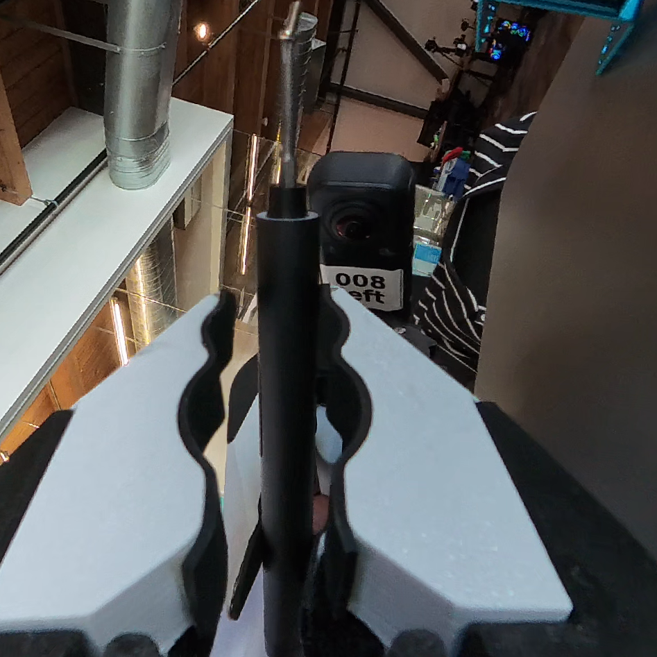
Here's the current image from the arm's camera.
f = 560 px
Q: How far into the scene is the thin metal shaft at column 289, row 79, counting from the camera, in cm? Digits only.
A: 13.6
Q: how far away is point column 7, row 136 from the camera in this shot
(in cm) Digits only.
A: 280.5
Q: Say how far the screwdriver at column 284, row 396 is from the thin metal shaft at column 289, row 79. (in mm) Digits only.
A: 80
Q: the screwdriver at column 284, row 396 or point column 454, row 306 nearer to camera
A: screwdriver at column 284, row 396
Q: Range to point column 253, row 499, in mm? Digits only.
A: 184
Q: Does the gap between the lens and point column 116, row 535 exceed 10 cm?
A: no
